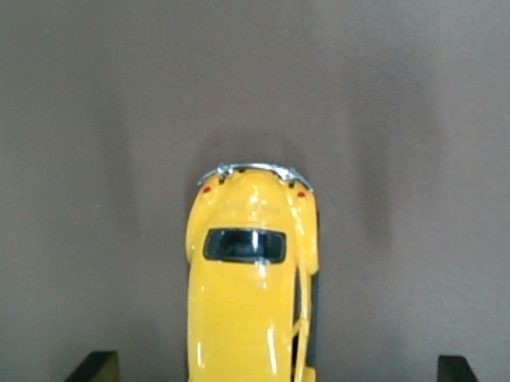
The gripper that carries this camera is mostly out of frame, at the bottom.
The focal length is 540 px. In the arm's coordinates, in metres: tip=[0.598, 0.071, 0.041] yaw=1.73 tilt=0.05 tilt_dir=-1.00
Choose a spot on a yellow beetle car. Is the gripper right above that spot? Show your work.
Yellow beetle car: pixel (251, 241)
Where the gripper would land: (286, 352)
Offset right in the picture ~ -0.011 m
Offset up in the picture ~ 0.036 m
Picture right, in the arm's axes = (cos(yaw), sin(yaw)) = (cos(1.73), sin(1.73)) = (-0.159, 0.987)
Picture up, in the arm's axes = (-sin(yaw), cos(yaw)) = (-0.987, -0.159)
Move = offset right * picture right + offset up * picture up = -0.011 * (-0.159, 0.987) + 0.036 * (-0.987, -0.159) = (-0.034, -0.017) m
Target = tip + move = (0.598, 0.071) + (-0.034, -0.017) = (0.564, 0.054) m
Length of the move = sqrt((-0.034)**2 + (-0.017)**2) = 0.038 m
Lined up (within 0.02 m)? 0.038 >= 0.02, so no
